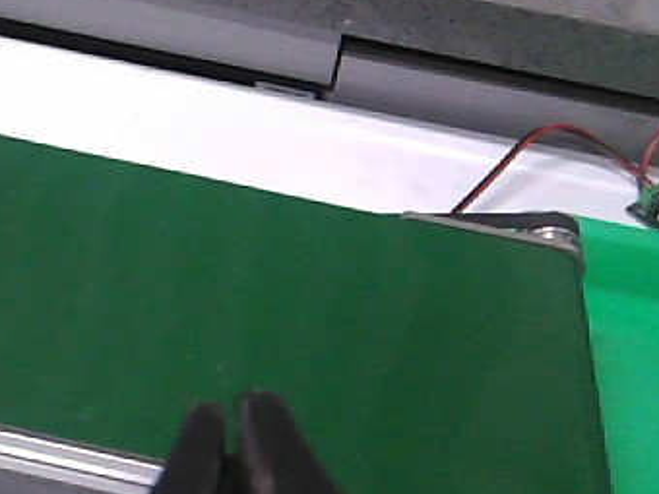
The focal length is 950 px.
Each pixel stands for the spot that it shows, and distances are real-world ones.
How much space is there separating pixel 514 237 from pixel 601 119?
0.187 metres

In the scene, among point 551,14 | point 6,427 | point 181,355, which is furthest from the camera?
point 551,14

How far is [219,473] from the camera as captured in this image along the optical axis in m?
0.093

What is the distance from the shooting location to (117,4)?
1.812 feet

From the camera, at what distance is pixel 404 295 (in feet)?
1.260

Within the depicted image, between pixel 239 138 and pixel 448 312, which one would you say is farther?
pixel 239 138

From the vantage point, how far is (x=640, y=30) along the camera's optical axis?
524 millimetres

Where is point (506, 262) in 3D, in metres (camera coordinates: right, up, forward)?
(0.074, -0.006, 0.408)

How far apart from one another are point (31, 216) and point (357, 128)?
0.243m

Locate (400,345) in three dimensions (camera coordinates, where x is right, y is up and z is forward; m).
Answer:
(0.026, -0.037, 0.364)

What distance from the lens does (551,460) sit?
13.27 inches

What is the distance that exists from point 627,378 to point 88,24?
0.360 meters

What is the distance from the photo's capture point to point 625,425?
0.440m

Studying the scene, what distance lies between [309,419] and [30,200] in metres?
0.152

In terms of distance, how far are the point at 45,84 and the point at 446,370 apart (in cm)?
32.2

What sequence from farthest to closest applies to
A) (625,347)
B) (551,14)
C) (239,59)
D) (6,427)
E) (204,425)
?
1. (239,59)
2. (551,14)
3. (625,347)
4. (6,427)
5. (204,425)

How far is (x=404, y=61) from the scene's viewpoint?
56.5 centimetres

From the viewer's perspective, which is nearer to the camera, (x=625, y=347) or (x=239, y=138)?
(x=625, y=347)

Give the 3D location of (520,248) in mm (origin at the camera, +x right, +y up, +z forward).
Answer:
(81, -1, 415)

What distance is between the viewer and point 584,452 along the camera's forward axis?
1.125 feet

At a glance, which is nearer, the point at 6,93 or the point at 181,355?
the point at 181,355

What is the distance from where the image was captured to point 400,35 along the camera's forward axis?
538 mm

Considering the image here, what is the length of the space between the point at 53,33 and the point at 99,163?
0.664 feet
